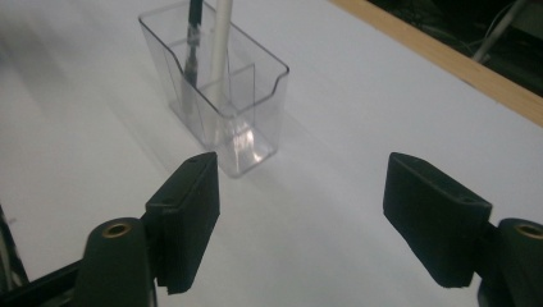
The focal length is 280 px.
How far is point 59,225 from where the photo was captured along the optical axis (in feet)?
0.741

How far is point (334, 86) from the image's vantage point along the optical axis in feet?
1.154

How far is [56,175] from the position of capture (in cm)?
25.1

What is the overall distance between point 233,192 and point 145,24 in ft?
0.521

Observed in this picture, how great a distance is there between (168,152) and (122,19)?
0.258 meters

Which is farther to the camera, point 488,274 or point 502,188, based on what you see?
point 502,188

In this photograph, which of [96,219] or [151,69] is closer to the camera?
[96,219]

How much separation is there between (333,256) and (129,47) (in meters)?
0.354

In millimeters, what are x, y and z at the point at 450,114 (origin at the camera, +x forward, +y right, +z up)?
(337, 219, 49)

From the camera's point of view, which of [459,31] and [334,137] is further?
[459,31]

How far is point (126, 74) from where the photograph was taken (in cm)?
33.4

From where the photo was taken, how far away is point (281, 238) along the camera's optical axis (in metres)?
0.233

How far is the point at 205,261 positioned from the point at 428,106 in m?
0.311

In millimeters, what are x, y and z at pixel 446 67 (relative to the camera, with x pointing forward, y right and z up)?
(421, 267, 133)

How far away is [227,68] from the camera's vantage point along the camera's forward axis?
265mm

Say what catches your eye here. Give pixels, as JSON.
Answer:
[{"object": "clear plastic pen holder", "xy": [220, 90]}]

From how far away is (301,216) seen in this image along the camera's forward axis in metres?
0.246

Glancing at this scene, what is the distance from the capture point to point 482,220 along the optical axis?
6.7 cm
